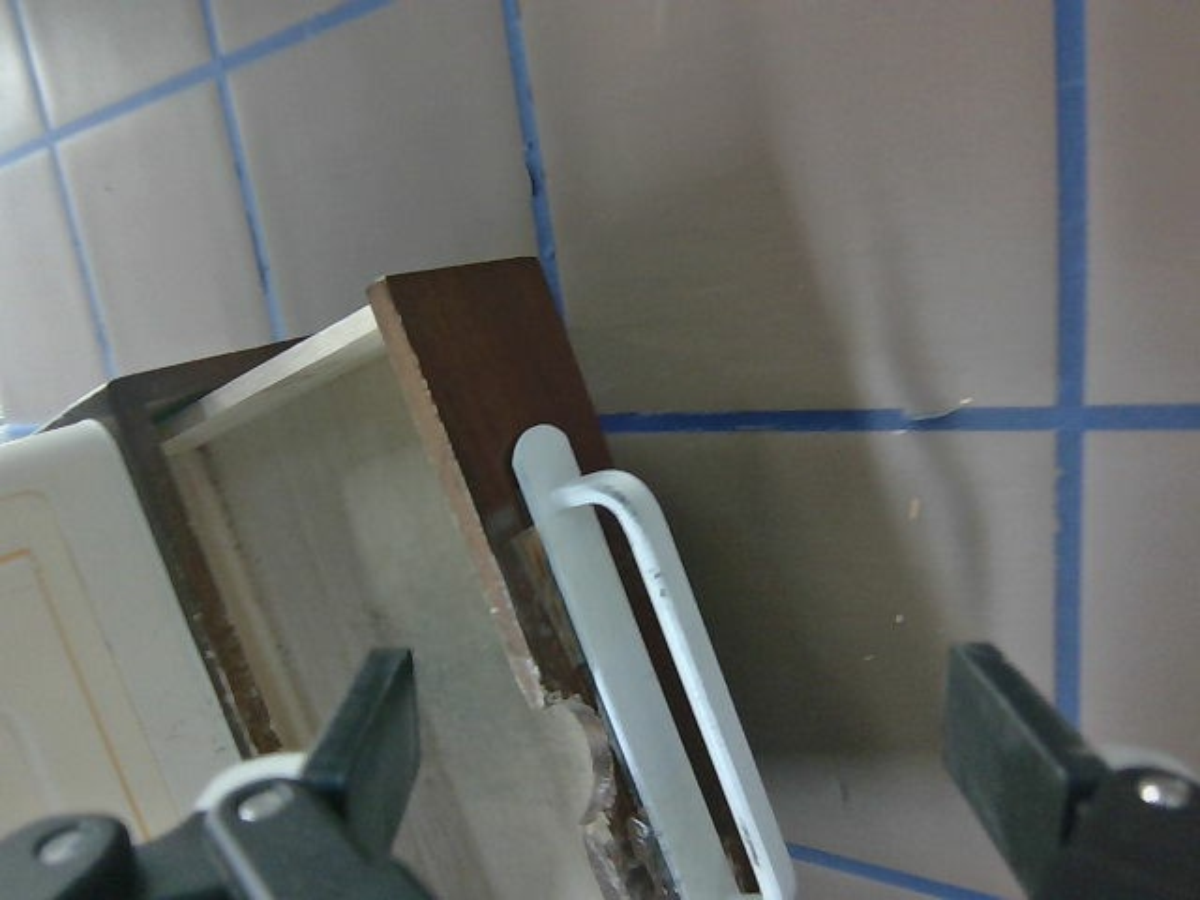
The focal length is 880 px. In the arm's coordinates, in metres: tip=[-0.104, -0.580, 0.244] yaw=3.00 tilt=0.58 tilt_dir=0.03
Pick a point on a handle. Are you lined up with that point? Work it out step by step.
Handle: at (559, 495)
Where the gripper would land: (981, 389)
Error right in the image ≈ -0.093 m
Error up in the image ≈ -0.013 m
Image right, in the arm's axes = (cos(yaw), sin(yaw)) = (cos(3.00), sin(3.00)) = (-0.990, 0.141)
Image up, in the arm's axes = (-sin(yaw), cos(yaw)) = (-0.141, -0.990)
Move = error right × image right + error up × image up = -0.093 × (-0.990, 0.141) + (-0.013) × (-0.141, -0.990) = (0.094, 0.000) m
Goal = tip + move = (-0.104, -0.580) + (0.094, 0.000) = (-0.010, -0.580) m
Length of the move = √(0.094² + 0.000²) = 0.094 m
Lined up (within 0.02 m)? 0.094 ≥ 0.02, so no
